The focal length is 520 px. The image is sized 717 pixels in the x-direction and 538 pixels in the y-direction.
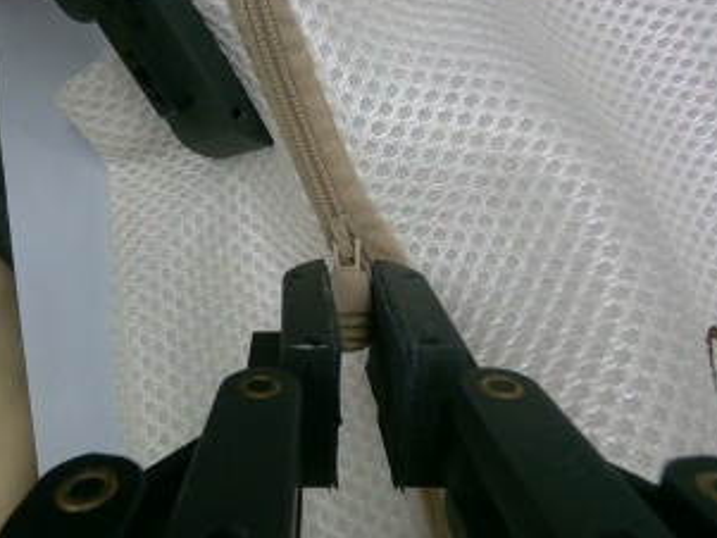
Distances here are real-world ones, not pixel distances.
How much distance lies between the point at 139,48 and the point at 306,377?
8.1 cm

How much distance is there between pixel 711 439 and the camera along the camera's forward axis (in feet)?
0.34

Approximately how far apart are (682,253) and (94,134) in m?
0.16

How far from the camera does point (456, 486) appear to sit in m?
0.07

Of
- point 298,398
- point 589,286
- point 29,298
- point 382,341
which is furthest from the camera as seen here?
point 29,298

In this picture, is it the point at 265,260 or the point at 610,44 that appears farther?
the point at 610,44

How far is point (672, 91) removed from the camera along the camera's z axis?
0.472 feet

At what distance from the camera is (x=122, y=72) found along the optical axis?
13.5cm

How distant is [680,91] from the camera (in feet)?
0.47

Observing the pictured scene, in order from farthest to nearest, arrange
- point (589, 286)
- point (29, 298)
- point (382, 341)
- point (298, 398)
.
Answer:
point (29, 298) → point (589, 286) → point (382, 341) → point (298, 398)

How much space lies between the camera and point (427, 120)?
0.10 meters

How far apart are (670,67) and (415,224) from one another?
9.3 centimetres

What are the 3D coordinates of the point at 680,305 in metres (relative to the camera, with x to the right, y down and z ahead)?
(0.073, 0.009, 0.127)

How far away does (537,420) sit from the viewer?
63mm

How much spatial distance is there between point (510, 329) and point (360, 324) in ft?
0.10

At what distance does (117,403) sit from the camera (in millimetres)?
128

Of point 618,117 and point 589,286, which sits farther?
point 618,117

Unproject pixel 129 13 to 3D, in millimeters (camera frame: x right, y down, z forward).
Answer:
(-47, -53, 102)

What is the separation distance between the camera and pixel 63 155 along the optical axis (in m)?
0.14

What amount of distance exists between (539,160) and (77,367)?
4.82 inches

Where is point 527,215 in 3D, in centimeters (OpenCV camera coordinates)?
(3.2, -1.0, 10.4)

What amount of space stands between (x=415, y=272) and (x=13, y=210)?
12.0cm

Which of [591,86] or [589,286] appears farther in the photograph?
[591,86]
